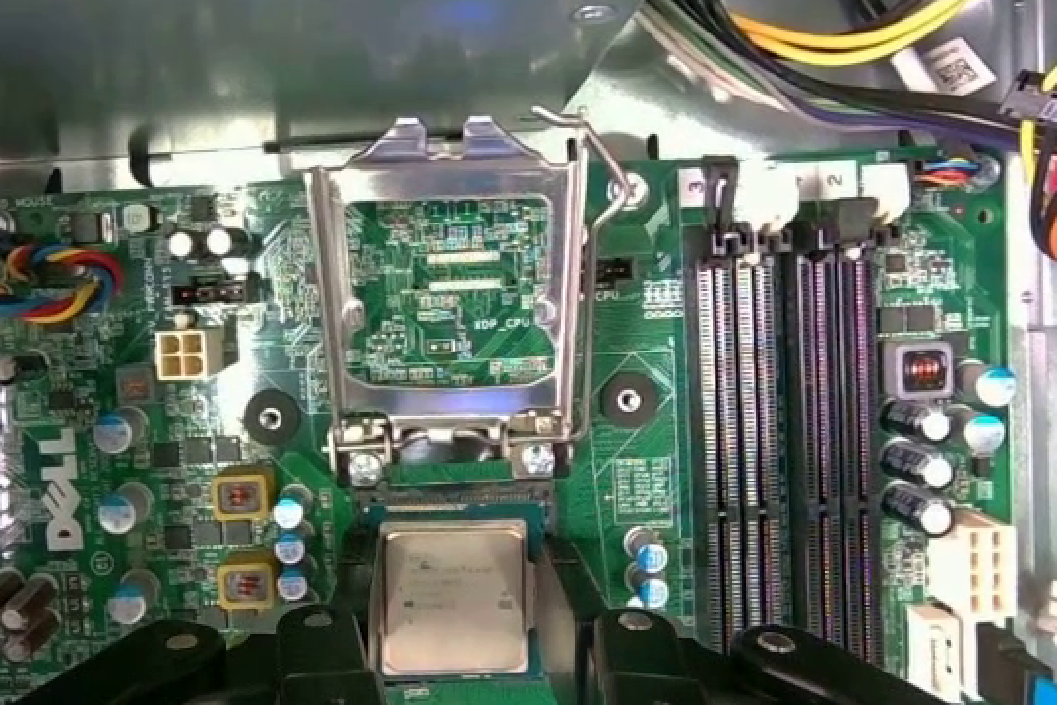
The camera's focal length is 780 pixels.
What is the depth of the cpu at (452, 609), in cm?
16.5
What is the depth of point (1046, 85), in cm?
12.6
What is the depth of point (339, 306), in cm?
14.8
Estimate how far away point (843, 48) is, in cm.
13.0
